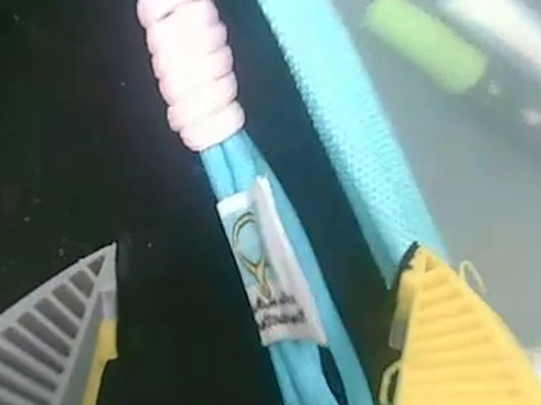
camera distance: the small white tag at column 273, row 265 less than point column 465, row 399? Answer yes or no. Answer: No.
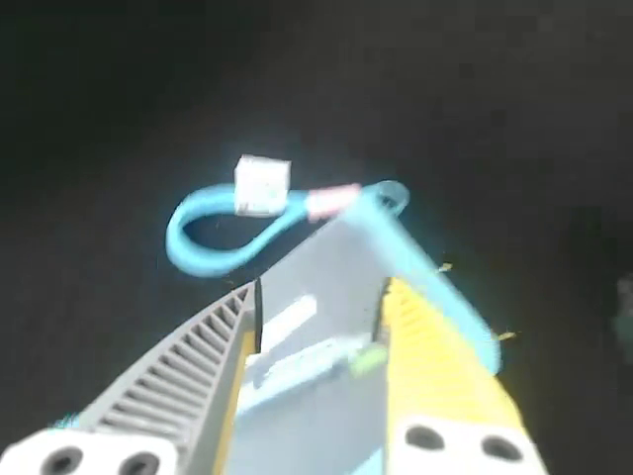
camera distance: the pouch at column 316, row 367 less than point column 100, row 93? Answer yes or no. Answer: Yes.
